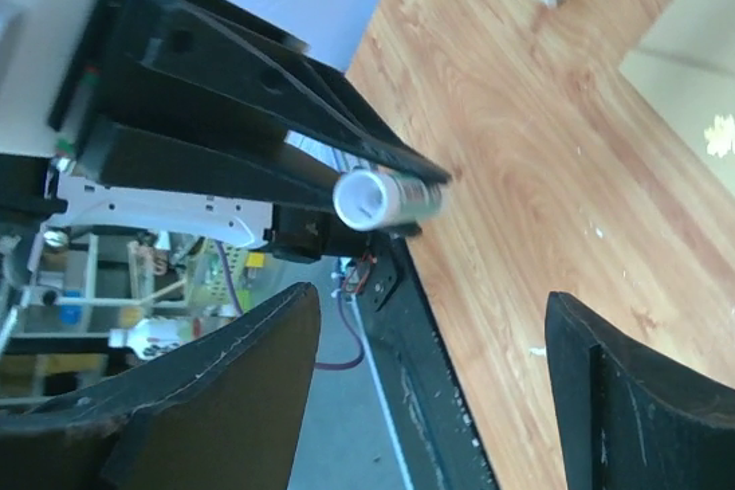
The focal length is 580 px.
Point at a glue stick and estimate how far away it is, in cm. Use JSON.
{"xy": [381, 199], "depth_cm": 18.9}
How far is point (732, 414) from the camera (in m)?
0.064
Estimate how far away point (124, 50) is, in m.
0.171
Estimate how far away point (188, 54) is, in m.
0.177
